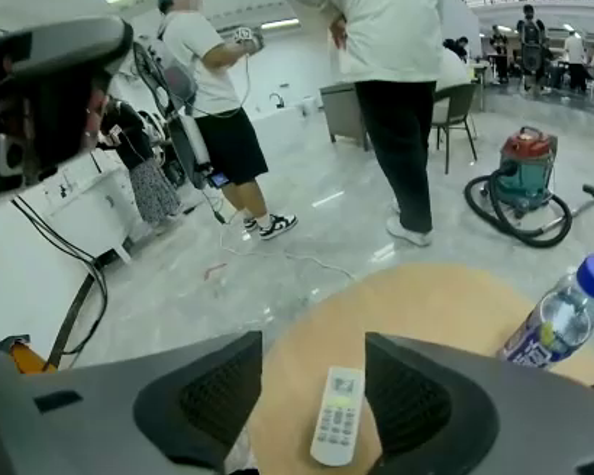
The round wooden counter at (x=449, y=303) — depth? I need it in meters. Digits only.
0.322
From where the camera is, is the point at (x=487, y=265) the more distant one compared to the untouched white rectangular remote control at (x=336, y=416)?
Yes.
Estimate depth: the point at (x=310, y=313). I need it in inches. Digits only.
15.7
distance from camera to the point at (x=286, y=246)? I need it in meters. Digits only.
1.329
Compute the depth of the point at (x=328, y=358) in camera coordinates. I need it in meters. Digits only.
0.323
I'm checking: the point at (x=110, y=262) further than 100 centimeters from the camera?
Yes.
